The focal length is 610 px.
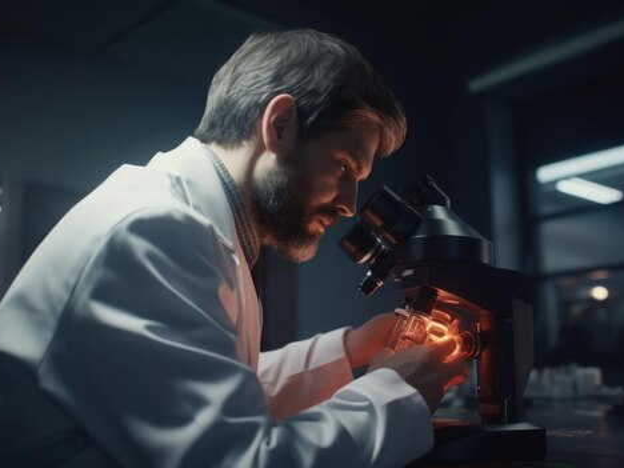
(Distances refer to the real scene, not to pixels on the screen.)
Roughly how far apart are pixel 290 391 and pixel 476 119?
3746mm

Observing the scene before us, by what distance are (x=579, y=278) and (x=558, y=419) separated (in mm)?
3309

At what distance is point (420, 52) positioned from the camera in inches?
172

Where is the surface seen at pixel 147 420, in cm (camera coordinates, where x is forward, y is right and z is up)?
(67, -18, -20)

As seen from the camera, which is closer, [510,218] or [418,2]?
[418,2]

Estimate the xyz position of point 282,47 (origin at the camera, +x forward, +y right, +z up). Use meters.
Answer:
(1.15, -0.06, 0.35)

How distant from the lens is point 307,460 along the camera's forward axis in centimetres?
67

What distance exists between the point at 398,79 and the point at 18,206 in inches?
99.9

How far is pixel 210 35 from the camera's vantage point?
341 cm

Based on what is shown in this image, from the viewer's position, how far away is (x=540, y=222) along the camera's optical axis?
464 cm

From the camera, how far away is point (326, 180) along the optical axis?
3.56 ft

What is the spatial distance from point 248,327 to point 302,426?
0.91 feet

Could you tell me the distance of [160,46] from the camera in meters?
3.43

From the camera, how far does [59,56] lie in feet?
10.6

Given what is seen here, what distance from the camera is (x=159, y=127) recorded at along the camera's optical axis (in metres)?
3.52

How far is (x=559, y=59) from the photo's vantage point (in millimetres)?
4066

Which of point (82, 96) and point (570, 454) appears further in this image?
point (82, 96)

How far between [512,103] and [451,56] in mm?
753

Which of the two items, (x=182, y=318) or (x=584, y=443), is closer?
(x=182, y=318)

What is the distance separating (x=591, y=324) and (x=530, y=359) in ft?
12.5

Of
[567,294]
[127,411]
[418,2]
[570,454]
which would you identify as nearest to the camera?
[127,411]

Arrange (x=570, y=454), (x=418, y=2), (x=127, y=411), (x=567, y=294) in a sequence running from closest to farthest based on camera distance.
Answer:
(x=127, y=411), (x=570, y=454), (x=418, y=2), (x=567, y=294)

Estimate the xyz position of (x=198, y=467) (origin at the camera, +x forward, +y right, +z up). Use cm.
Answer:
(64, -12, -24)
